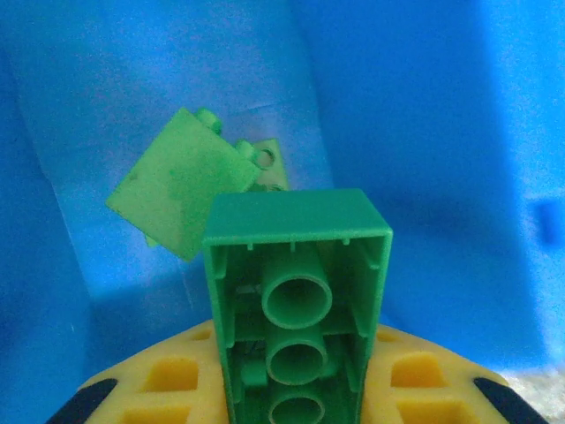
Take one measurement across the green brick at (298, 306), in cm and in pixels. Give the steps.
Real size ≈ 3.1 cm
Opposite edges: (213, 306), (380, 306)
Size in the image = 380 − 213 = 167 px
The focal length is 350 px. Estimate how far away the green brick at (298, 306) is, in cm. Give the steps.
Distance from the camera = focal length × real size ÷ size in the image = 350 × 3.1 ÷ 167 = 6.5 cm
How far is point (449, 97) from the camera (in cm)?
8.1
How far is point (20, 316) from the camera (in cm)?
11.1
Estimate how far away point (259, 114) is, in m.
0.16
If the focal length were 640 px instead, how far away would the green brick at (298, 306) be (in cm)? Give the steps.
Distance from the camera = focal length × real size ÷ size in the image = 640 × 3.1 ÷ 167 = 11.9 cm
